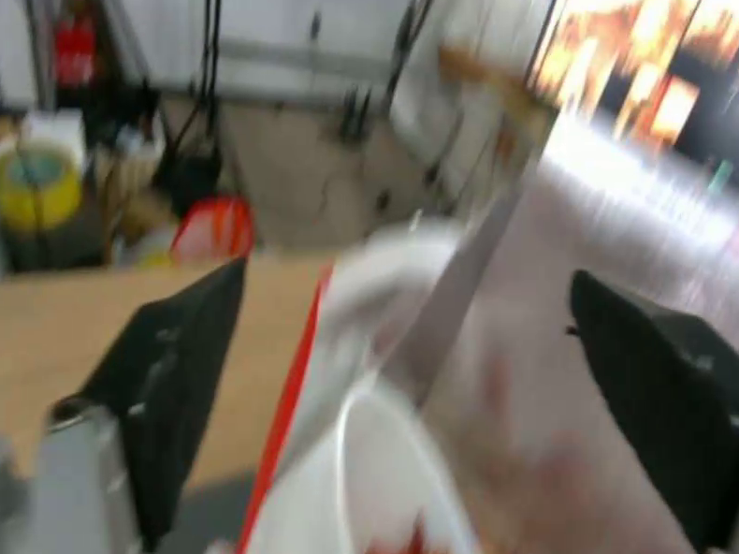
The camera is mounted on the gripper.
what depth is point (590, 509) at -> Roughly 36.1 cm from the viewpoint.
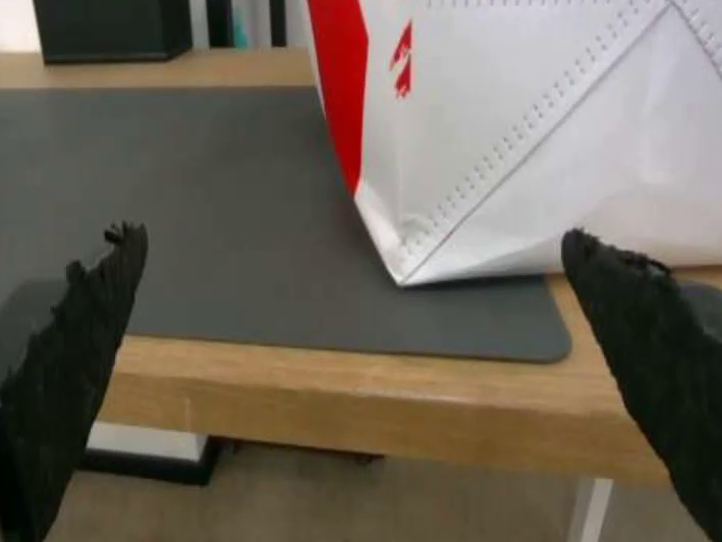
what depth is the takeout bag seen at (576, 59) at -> Roughly 21.9 cm from the viewpoint.
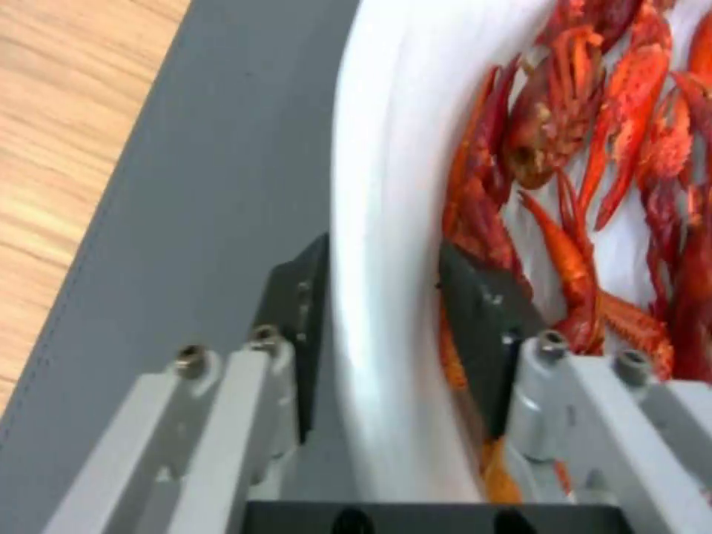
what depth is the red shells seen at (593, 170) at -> Roughly 15.6 cm from the viewpoint.
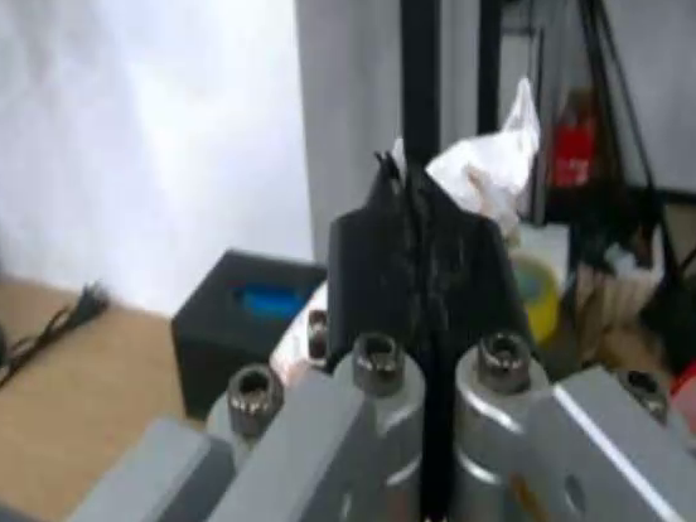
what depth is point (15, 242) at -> Roughly 89.5 cm from the viewpoint.
